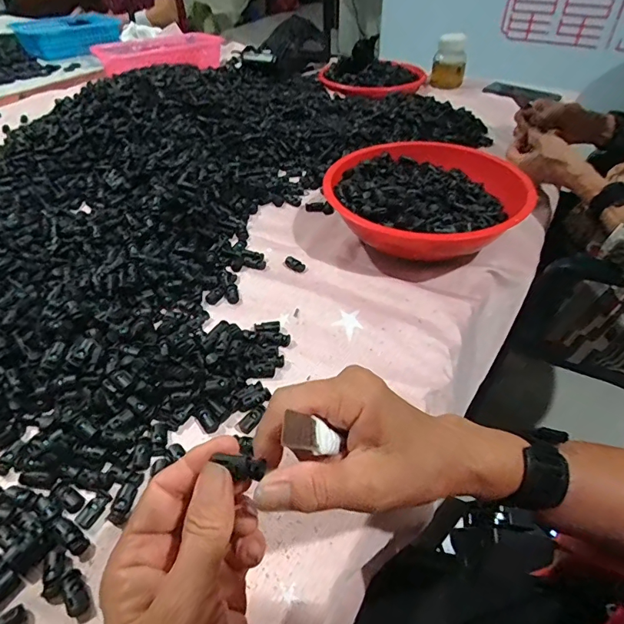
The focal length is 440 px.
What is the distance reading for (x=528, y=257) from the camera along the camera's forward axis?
0.58m

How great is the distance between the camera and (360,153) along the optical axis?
1.989 ft

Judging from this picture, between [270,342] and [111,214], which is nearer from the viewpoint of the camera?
[270,342]

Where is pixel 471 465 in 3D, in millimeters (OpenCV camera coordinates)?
(91, 88, 254)

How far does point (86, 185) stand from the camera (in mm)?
676

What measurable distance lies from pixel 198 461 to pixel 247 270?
339 millimetres

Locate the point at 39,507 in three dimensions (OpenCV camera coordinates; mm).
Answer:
(-205, 147, 334)

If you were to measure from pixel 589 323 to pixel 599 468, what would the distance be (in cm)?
39.2

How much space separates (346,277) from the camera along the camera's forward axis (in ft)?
1.70

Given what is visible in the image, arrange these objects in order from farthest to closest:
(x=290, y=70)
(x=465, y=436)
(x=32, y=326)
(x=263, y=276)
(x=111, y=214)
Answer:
1. (x=290, y=70)
2. (x=111, y=214)
3. (x=263, y=276)
4. (x=32, y=326)
5. (x=465, y=436)

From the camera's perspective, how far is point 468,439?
0.883 ft

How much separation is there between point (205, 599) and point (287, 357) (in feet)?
0.88

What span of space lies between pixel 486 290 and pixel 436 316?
0.10 meters

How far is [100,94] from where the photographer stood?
75.8cm

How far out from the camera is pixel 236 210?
0.62m

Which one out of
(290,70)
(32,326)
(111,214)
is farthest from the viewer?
(290,70)

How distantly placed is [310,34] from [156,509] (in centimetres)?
123.3

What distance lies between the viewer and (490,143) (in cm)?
77.1

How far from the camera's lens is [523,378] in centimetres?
95.9

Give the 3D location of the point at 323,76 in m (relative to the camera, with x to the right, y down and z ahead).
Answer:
(0.027, -0.536, 1.010)

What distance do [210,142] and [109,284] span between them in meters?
0.32

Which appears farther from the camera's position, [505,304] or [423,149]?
[423,149]

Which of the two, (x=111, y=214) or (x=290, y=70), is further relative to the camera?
(x=290, y=70)
